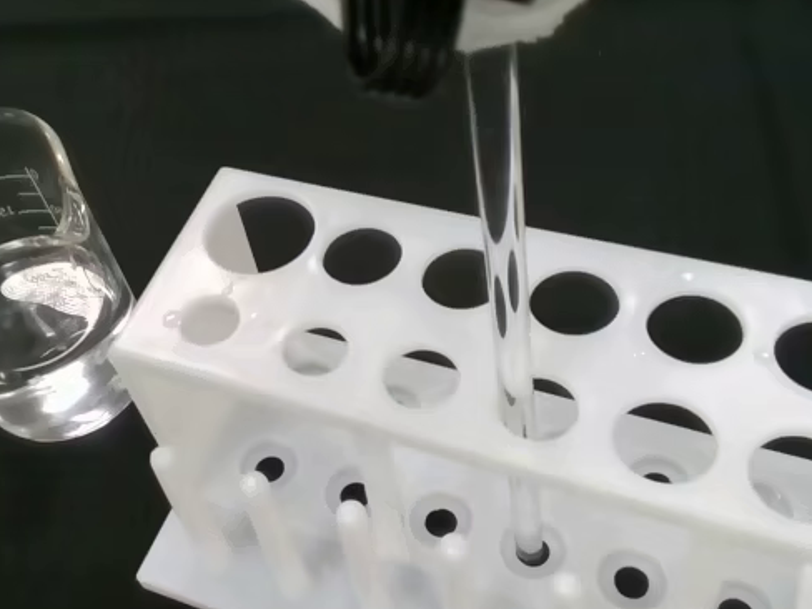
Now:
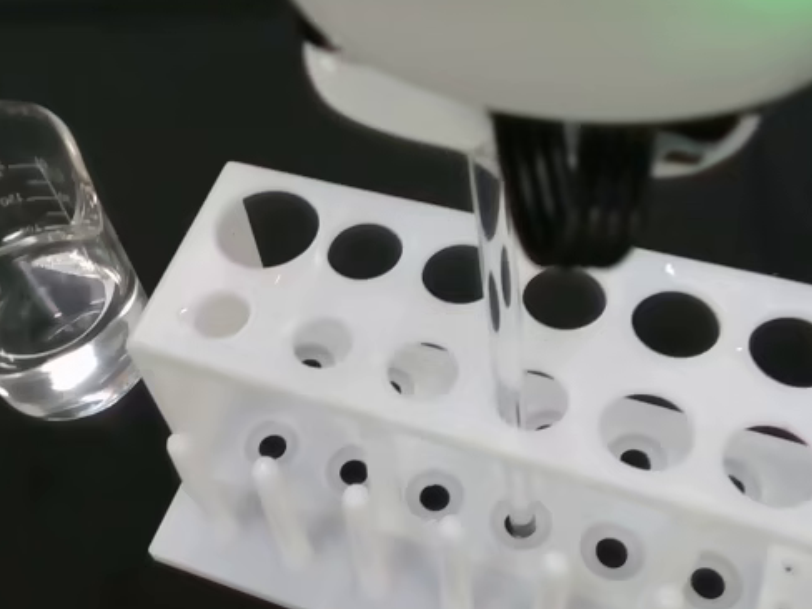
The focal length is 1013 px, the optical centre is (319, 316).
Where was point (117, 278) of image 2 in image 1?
[109, 293]
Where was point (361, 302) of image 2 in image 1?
[358, 307]
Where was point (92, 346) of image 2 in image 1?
[83, 365]
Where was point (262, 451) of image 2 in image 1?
[257, 472]
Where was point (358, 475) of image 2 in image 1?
[356, 495]
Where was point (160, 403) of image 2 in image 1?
[146, 415]
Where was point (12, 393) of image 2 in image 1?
[2, 415]
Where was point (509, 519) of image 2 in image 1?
[521, 548]
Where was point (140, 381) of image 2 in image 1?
[129, 398]
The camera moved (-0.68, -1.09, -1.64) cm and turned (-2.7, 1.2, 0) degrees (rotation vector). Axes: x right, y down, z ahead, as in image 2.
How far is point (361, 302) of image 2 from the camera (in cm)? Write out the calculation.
In image 1: (358, 307)
Lens distortion: small
Without the rotation = (358, 307) rotated by (2.7, -1.2, 0) degrees = (337, 259)
Shift in y = 259 − 302 = -43 px
Pixels from centre = 259 − 316 = -57 px
Depth = (focal length × move down − pixels from centre × move ahead) ÷ shift = (1013 × (-1.09) − (-57) × (-1.64)) ÷ (-43) = (-1104.17 − 93.48) ÷ (-43) = -1197.65 ÷ (-43) = 27.9 cm
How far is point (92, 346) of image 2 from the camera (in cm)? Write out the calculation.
In image 1: (83, 365)
Lens distortion: small
Without the rotation = (83, 365) rotated by (2.7, -1.2, 0) degrees = (61, 317)
Shift in x = 61 − 92 = -31 px
Pixels from centre = 61 − 319 = -258 px
Depth = (focal length × move right − pixels from centre × move ahead) ÷ shift = (1013 × (-0.68) − (-258) × (-1.64)) ÷ (-31) = (-688.84 − 423.12) ÷ (-31) = -1111.96 ÷ (-31) = 35.9 cm
